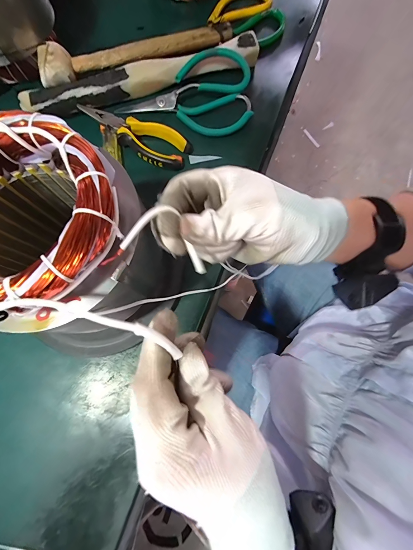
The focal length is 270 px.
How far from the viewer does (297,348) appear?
339 mm

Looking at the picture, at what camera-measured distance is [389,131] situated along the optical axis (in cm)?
125.6

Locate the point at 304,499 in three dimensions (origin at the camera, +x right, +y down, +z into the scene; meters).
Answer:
(0.083, 0.190, 0.225)

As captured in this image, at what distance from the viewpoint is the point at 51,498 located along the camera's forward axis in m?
0.28

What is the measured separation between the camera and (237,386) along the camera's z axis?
1.491 feet

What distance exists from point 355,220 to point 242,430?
0.20 meters

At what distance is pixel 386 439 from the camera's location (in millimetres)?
203

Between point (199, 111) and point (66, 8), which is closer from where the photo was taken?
point (199, 111)

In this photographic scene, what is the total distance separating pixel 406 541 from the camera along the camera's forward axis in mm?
160

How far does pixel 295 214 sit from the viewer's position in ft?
0.64

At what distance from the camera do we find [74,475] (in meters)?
0.28

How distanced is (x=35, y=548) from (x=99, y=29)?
2.253ft

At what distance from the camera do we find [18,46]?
1.163 ft

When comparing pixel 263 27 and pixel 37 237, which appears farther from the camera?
pixel 263 27

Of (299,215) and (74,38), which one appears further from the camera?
(74,38)

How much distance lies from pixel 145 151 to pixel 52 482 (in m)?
0.40

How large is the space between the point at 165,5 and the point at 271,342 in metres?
0.60

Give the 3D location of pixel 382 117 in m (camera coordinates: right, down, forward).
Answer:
(0.796, -0.713, 1.202)

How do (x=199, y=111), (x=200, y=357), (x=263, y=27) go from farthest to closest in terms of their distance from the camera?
(x=263, y=27) > (x=199, y=111) > (x=200, y=357)

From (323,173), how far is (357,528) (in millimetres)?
1380

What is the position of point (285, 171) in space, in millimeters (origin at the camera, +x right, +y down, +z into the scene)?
(391, -512, 1317)

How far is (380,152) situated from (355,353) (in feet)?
4.90

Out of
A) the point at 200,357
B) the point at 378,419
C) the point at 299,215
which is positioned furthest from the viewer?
the point at 378,419
